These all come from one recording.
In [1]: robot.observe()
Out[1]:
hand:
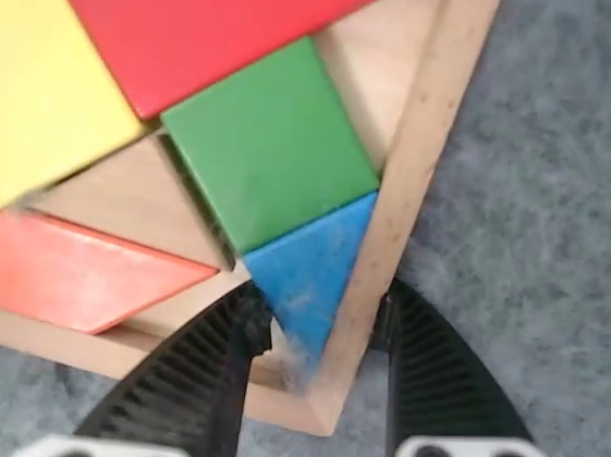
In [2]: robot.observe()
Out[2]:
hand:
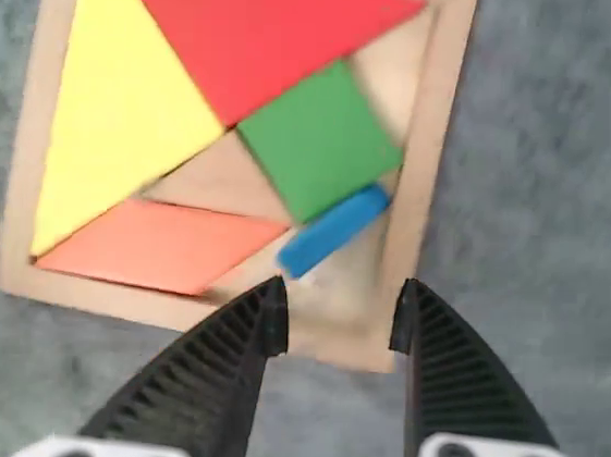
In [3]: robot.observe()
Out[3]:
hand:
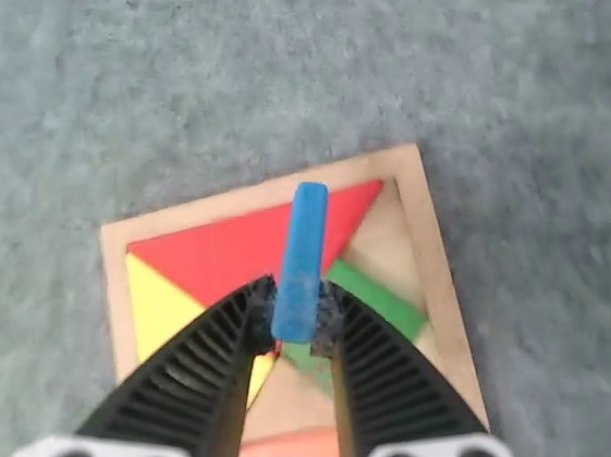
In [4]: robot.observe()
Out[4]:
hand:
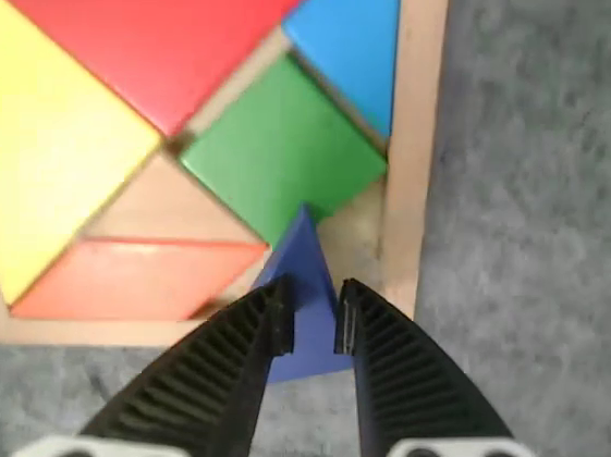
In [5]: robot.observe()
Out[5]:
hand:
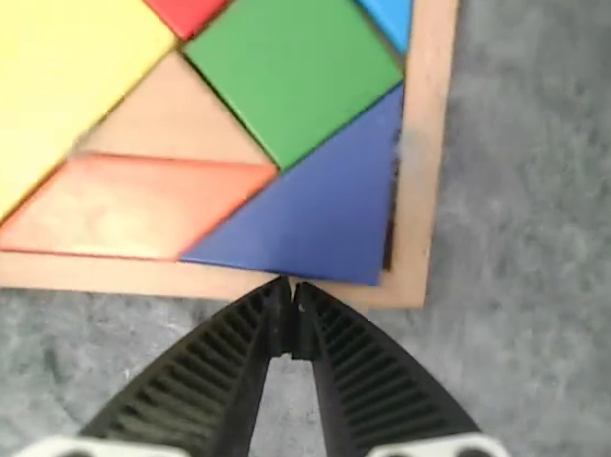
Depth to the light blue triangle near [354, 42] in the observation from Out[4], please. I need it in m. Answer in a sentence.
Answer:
The z-distance from the camera to the light blue triangle near [354, 42] in the observation from Out[4] is 0.109 m.
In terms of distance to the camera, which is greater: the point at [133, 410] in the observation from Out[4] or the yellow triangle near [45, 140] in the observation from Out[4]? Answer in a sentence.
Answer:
Of the pair the point at [133, 410] in the observation from Out[4] and the yellow triangle near [45, 140] in the observation from Out[4], the one farther out is the yellow triangle near [45, 140] in the observation from Out[4].
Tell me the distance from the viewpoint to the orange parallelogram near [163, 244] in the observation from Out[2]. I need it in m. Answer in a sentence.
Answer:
The orange parallelogram near [163, 244] in the observation from Out[2] sits 0.161 m from the camera.
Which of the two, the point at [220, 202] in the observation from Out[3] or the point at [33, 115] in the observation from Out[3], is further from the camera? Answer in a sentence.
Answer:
Of the point at [220, 202] in the observation from Out[3] and the point at [33, 115] in the observation from Out[3], the more remote from the camera is the point at [33, 115] in the observation from Out[3].
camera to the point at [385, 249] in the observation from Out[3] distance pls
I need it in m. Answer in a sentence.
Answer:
The range from the camera to the point at [385, 249] in the observation from Out[3] is 0.174 m.
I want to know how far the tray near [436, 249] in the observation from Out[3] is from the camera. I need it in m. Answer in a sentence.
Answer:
The tray near [436, 249] in the observation from Out[3] lies at roughly 0.170 m from the camera.
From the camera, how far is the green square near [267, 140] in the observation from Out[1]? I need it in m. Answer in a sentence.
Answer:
The camera sees the green square near [267, 140] in the observation from Out[1] at a depth of 0.112 m.
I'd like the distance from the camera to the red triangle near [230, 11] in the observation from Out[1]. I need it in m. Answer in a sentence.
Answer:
The red triangle near [230, 11] in the observation from Out[1] appears at a camera distance of 0.104 m.
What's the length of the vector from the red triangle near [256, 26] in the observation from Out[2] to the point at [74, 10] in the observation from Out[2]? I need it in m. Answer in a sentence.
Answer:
The direct distance between the red triangle near [256, 26] in the observation from Out[2] and the point at [74, 10] in the observation from Out[2] works out to 0.058 m.
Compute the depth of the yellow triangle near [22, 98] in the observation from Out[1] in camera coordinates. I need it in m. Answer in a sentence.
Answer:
The depth of the yellow triangle near [22, 98] in the observation from Out[1] is 0.110 m.
